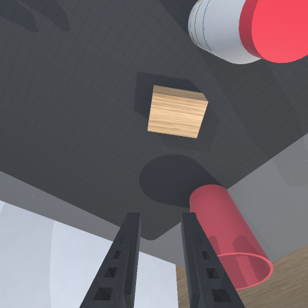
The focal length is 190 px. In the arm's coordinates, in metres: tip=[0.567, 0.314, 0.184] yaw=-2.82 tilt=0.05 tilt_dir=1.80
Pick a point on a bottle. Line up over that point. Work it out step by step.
Bottle: pixel (263, 28)
Spot straight below the gripper: (160, 117)
Error right in the image ~ 0.038 m
Error up in the image ~ 0.075 m
Image right, in the arm's axes = (cos(yaw), sin(yaw)) = (cos(-2.82), sin(-2.82)) = (-0.949, -0.316)
Image up, in the arm's axes = (-sin(yaw), cos(yaw)) = (0.316, -0.949)
Move = error right * image right + error up * image up = 0.038 * (-0.949, -0.316) + 0.075 * (0.316, -0.949) = (-0.012, -0.083) m
Goal = tip + move = (0.567, 0.314) + (-0.012, -0.083) = (0.555, 0.231) m
Distance to move = sqrt((-0.012)**2 + (-0.083)**2) = 0.084 m
Lined up to begin with (within 0.02 m)? 0.084 >= 0.02, so no
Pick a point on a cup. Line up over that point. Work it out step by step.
Cup: pixel (230, 237)
Spot straight below the gripper: (160, 117)
Error right in the image ~ 0.073 m
Error up in the image ~ -0.110 m
Image right, in the arm's axes = (cos(yaw), sin(yaw)) = (cos(-2.82), sin(-2.82)) = (-0.949, -0.316)
Image up, in the arm's axes = (-sin(yaw), cos(yaw)) = (0.316, -0.949)
Move = error right * image right + error up * image up = 0.073 * (-0.949, -0.316) + (-0.110) * (0.316, -0.949) = (-0.104, 0.081) m
Goal = tip + move = (0.567, 0.314) + (-0.104, 0.081) = (0.463, 0.395) m
Distance to move = sqrt((-0.104)**2 + 0.081**2) = 0.132 m
Lined up to begin with (within 0.02 m)? 0.132 >= 0.02, so no
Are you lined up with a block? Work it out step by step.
Block: pixel (176, 112)
Spot straight below the gripper: (160, 117)
Error right in the image ~ 0.016 m
Error up in the image ~ 0.005 m
Image right, in the arm's axes = (cos(yaw), sin(yaw)) = (cos(-2.82), sin(-2.82)) = (-0.949, -0.316)
Image up, in the arm's axes = (-sin(yaw), cos(yaw)) = (0.316, -0.949)
Move = error right * image right + error up * image up = 0.016 * (-0.949, -0.316) + 0.005 * (0.316, -0.949) = (-0.014, -0.010) m
Goal = tip + move = (0.567, 0.314) + (-0.014, -0.010) = (0.553, 0.304) m
Distance to move = sqrt((-0.014)**2 + (-0.010)**2) = 0.017 m
Lined up (within 0.02 m)? 0.017 < 0.02, so yes
